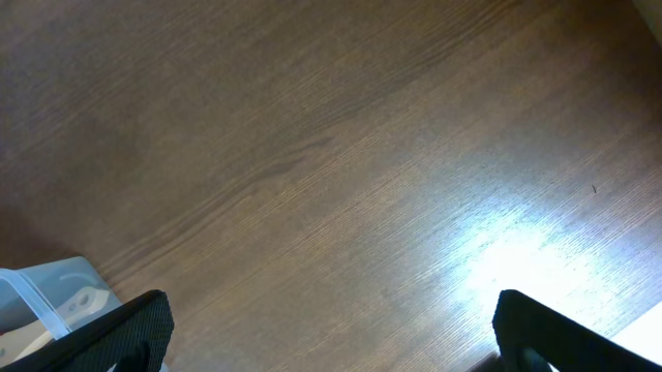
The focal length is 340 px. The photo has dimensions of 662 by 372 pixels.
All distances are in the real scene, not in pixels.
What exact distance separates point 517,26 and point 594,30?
9.0 centimetres

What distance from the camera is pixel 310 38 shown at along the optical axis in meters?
0.368

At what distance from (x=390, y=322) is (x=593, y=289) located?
0.242 m

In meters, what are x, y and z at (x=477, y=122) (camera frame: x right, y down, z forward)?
(0.169, -0.071, 0.378)

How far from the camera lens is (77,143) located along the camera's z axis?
0.359 meters

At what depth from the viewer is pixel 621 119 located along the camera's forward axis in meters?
0.385

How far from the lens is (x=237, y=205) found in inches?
14.49

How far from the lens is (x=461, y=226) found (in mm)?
380

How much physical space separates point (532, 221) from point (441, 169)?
0.403ft

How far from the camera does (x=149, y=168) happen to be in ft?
1.191

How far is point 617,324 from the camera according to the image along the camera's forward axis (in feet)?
1.281

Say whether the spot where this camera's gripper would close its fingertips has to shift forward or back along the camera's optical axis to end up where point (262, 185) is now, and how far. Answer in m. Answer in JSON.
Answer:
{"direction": "forward", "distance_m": 0.274}

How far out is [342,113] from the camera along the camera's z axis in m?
0.371

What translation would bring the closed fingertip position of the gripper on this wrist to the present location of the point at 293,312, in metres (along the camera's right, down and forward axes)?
(-0.039, 0.107, 0.279)

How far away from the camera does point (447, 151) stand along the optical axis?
0.377 m

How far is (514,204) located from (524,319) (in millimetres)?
346

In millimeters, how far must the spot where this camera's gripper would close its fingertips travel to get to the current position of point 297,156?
285

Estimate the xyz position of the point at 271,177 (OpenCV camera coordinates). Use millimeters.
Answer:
(-62, -9, 369)

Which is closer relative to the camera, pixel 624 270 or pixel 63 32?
pixel 63 32

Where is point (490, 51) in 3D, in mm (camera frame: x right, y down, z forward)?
(184, -152, 377)

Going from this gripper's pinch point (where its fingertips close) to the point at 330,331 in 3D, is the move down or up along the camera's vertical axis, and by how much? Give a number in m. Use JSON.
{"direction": "down", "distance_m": 0.129}

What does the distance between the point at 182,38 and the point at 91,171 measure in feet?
0.571

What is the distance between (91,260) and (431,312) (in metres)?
0.381

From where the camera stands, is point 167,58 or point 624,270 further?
point 624,270
